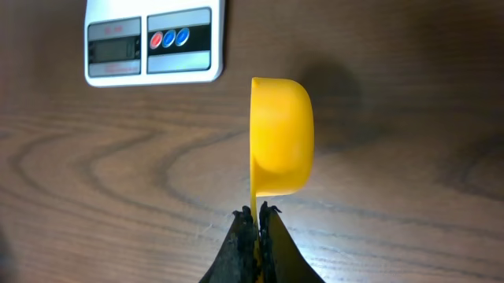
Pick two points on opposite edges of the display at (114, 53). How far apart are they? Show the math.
Real span ≈ 2.2 cm
Opposite edges: (113, 39), (115, 61)
Span in pixels = √((115 - 113)² + (61 - 39)²) = 22 px
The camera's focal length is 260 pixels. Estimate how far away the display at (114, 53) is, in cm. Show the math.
Depth = focal length · real span / span in pixels = 260 · 2.2 / 22 = 26.0 cm
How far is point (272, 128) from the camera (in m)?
0.111
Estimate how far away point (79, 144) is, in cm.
27.6
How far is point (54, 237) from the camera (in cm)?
27.5
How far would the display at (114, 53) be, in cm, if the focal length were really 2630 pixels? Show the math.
Depth = focal length · real span / span in pixels = 2630 · 2.2 / 22 = 263.0 cm
